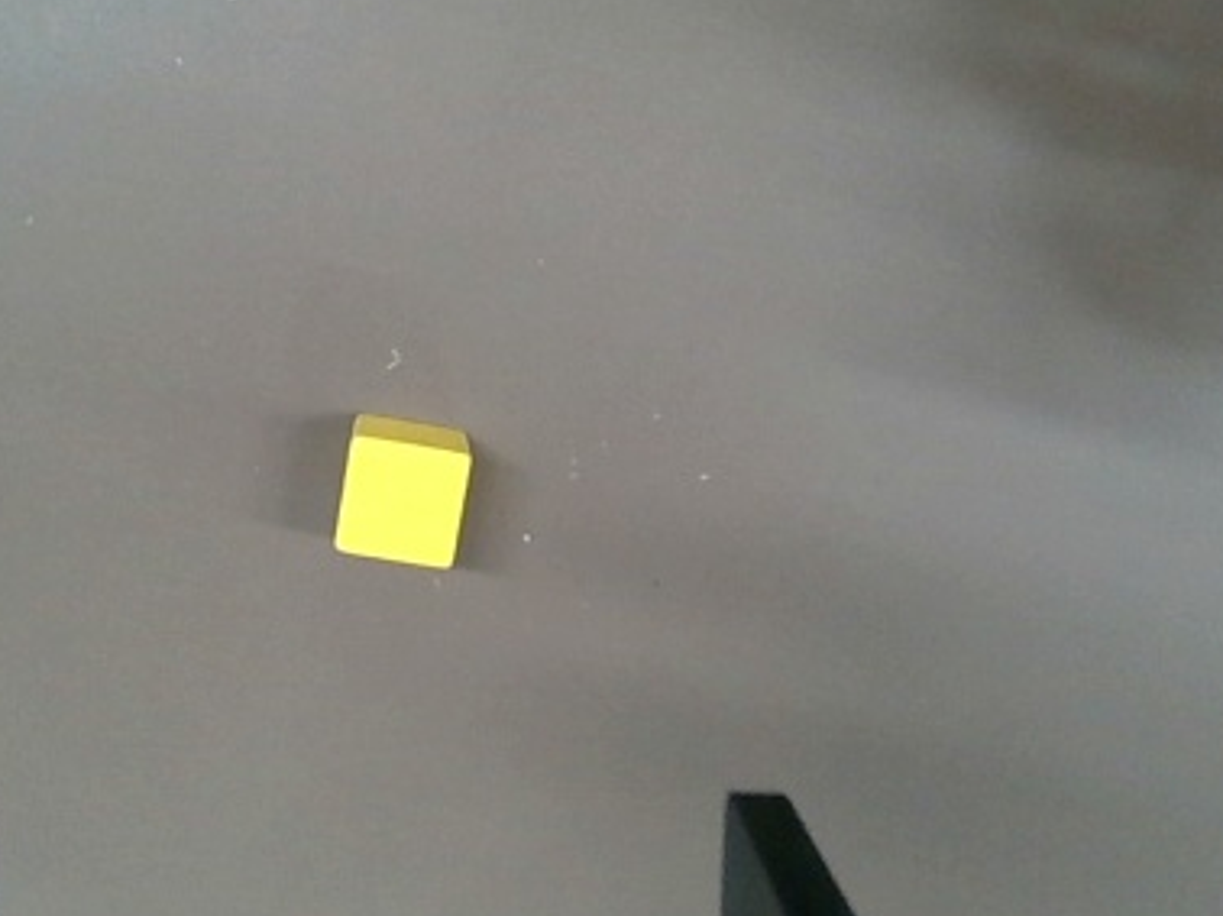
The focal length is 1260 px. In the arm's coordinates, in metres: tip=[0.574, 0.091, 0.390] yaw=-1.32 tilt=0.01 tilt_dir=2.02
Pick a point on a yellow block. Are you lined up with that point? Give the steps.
Yellow block: at (412, 467)
Going straight down, the gripper lands at: (431, 396)
Error right in the image ≈ -0.007 m
Error up in the image ≈ -0.021 m
Image right, in the arm's axes = (cos(yaw), sin(yaw)) = (cos(-1.32), sin(-1.32)) = (0.248, -0.969)
Image up, in the arm's axes = (-sin(yaw), cos(yaw)) = (0.969, 0.248)
Move = error right * image right + error up * image up = -0.007 * (0.248, -0.969) + (-0.021) * (0.969, 0.248) = (-0.022, 0.002) m
Target = tip + move = (0.574, 0.091) + (-0.022, 0.002) = (0.552, 0.093) m
Distance to move = sqrt((-0.022)^2 + 0.002^2) = 0.022 m
Lined up (within 0.02 m)? 0.022 >= 0.02, so no
